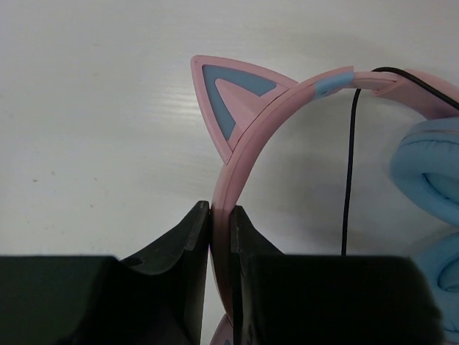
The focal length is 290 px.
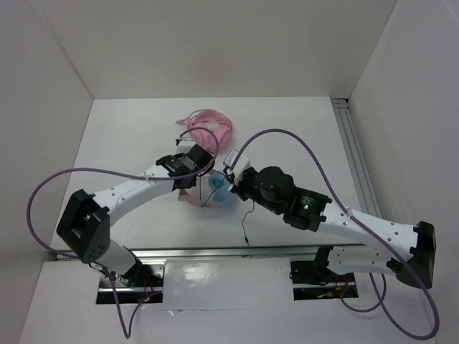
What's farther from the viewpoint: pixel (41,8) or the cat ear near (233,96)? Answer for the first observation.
Pixel (41,8)

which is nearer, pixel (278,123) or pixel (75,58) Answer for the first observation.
Pixel (278,123)

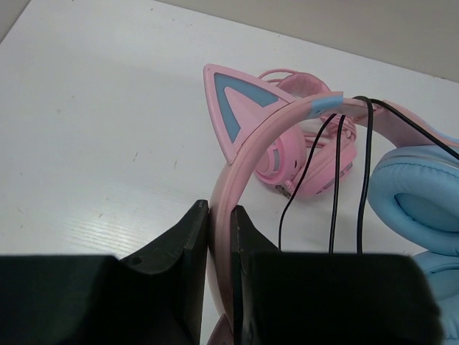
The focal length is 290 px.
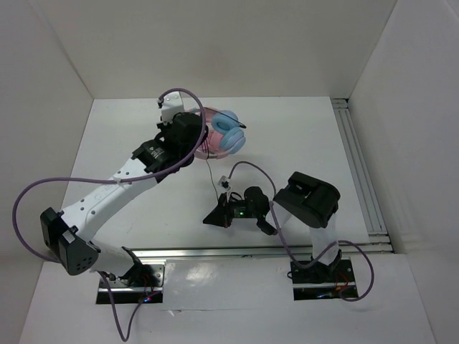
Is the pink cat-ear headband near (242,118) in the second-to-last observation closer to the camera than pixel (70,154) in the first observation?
Yes

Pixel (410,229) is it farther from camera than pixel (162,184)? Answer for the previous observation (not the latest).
No

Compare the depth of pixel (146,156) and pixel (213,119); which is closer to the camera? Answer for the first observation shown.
Pixel (213,119)

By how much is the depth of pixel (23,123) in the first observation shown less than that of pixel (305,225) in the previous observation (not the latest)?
5.8 inches

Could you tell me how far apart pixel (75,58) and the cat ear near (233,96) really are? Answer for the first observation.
8.0 inches

